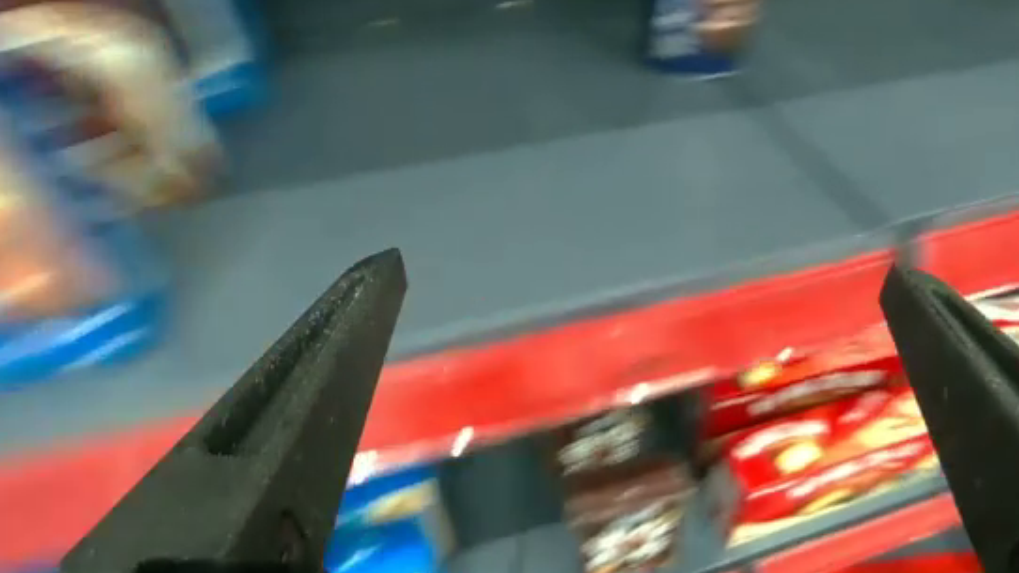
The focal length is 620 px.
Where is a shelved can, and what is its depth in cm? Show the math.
Position in the image: (704, 6)
Opposite edges: (651, 13), (754, 23)
Apparent size = √((754 − 651)² + (23 − 13)²) = 103 px
Real size ≈ 6.0 cm
Distance = focal length × real size / apparent size = 620 × 6.0 / 103 = 36.1 cm
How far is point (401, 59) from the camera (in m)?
0.399
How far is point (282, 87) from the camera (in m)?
0.370
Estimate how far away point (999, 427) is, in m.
0.089
